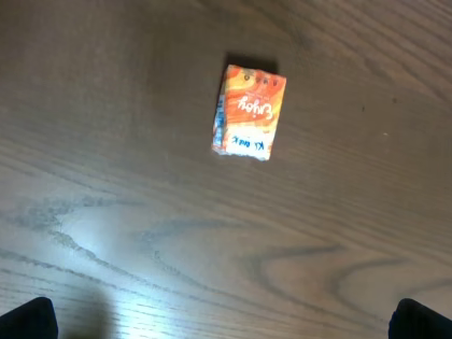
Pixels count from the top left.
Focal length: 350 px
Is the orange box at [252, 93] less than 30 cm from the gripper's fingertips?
yes
